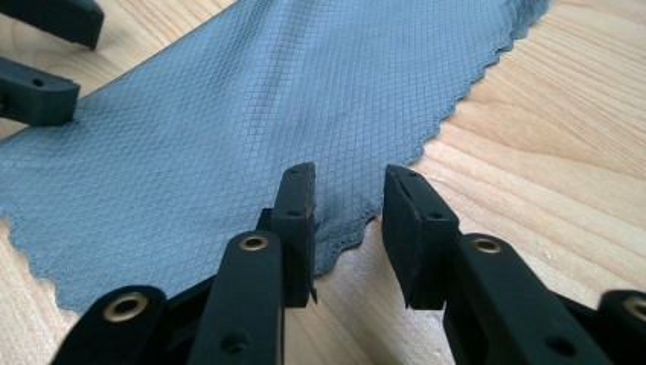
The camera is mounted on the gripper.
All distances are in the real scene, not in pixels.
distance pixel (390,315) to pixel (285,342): 31 mm
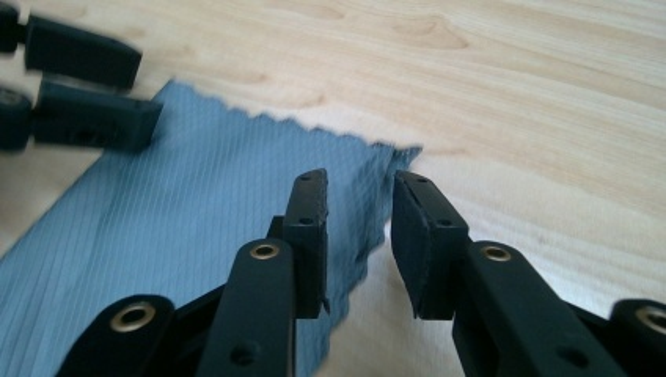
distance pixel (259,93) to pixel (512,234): 123 mm
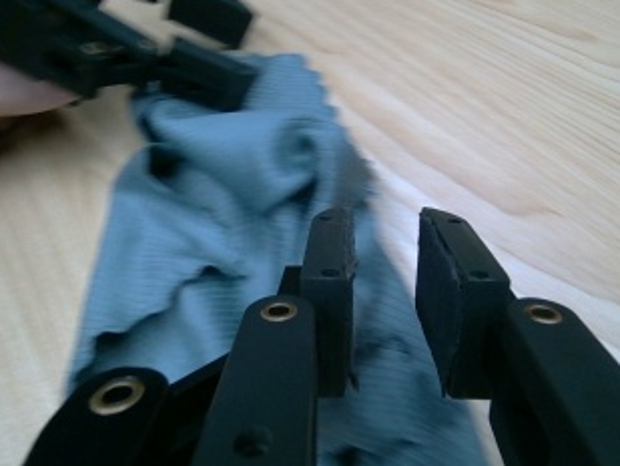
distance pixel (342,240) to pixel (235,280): 80 mm
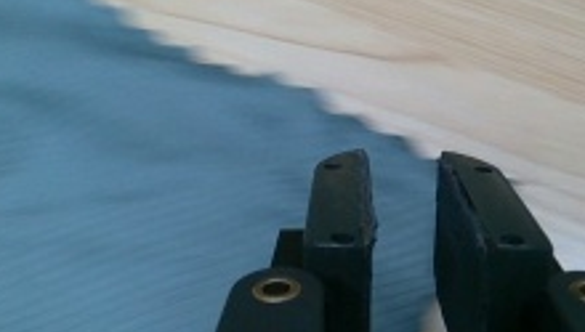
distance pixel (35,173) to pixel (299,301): 101 mm
